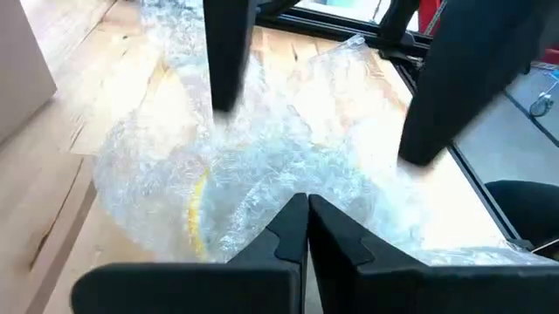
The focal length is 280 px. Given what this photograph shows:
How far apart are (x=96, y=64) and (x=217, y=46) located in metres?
0.309

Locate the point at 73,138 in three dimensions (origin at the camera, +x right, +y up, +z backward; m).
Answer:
(-0.175, 0.018, -0.236)

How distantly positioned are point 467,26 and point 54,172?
10.37 inches

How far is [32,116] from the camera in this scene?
23.9cm

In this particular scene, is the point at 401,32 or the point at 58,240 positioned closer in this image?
the point at 58,240

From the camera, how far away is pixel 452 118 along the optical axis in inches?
3.22

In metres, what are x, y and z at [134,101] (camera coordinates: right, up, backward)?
(-0.151, 0.059, -0.286)

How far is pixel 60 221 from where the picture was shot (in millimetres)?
189

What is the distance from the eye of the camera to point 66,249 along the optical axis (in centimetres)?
18.0

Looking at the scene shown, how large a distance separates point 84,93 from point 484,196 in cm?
44.1

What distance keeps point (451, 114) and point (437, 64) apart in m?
0.015

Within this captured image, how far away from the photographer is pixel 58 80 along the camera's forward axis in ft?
0.907

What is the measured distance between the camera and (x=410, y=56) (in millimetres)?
582

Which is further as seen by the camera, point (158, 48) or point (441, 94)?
point (158, 48)

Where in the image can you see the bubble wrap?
[293,179]

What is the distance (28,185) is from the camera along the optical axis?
199mm

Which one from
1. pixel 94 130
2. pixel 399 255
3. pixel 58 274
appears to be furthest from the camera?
pixel 94 130

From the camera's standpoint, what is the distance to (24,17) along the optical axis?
21.8 centimetres
